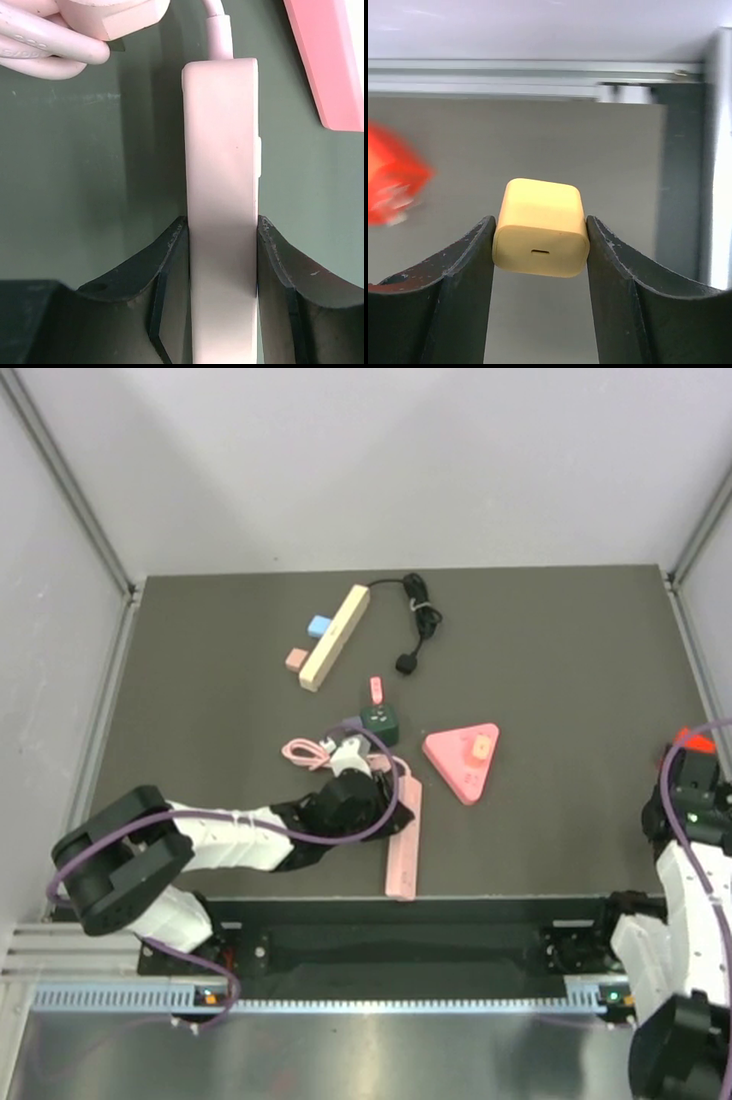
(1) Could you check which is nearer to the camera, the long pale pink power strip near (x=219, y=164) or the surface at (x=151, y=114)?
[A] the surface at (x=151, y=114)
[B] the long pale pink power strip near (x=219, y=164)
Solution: [B] the long pale pink power strip near (x=219, y=164)
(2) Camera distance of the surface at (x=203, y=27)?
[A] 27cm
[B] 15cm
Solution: [B] 15cm
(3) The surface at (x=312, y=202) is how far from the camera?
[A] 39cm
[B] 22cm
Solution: [B] 22cm
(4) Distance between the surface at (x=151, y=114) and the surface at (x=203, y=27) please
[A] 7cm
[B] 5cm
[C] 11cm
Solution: [B] 5cm
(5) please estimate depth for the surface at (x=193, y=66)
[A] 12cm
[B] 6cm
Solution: [A] 12cm
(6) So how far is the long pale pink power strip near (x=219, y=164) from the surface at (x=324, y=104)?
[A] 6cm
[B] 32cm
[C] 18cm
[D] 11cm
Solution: [D] 11cm
